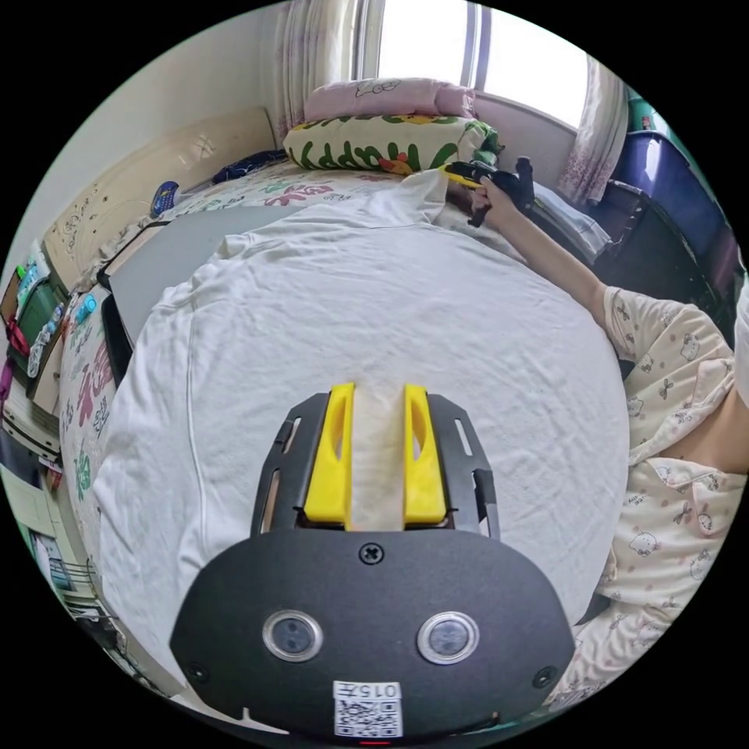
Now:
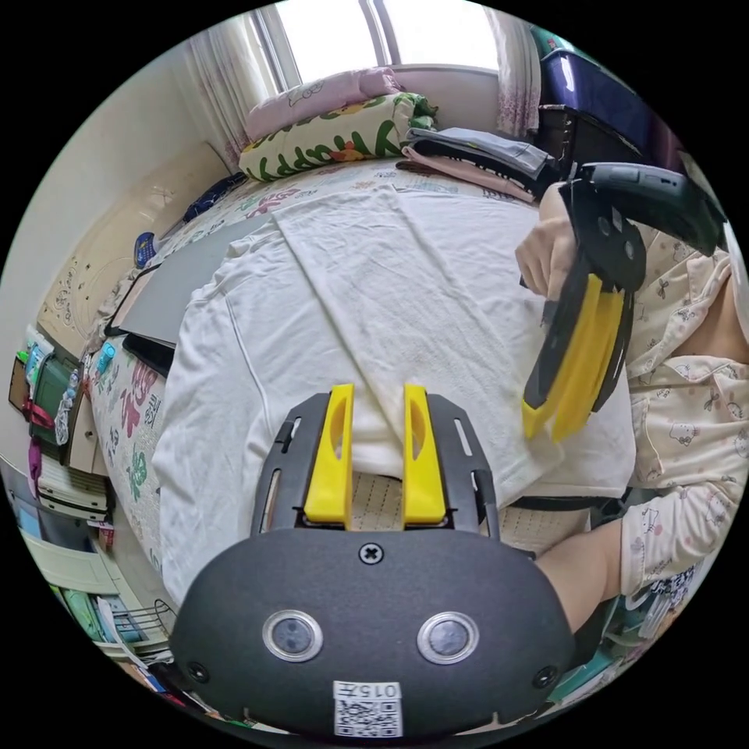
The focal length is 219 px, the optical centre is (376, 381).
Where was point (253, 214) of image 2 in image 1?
[273, 203]
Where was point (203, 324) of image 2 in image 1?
[161, 342]
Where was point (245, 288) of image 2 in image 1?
[215, 312]
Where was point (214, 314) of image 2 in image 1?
[175, 336]
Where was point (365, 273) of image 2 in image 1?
[364, 357]
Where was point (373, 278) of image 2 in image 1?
[372, 371]
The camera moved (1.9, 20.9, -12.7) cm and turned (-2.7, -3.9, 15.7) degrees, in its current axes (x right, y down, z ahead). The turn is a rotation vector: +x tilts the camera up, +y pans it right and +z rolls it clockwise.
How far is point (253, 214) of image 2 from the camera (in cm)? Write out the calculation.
Same point in image 1: (273, 203)
Lens distortion: too large to triangulate
Depth by eye ≈ 96.0 cm
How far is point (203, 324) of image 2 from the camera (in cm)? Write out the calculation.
Same point in image 1: (161, 342)
Lens distortion: too large to triangulate
Depth by eye ≈ 54.7 cm
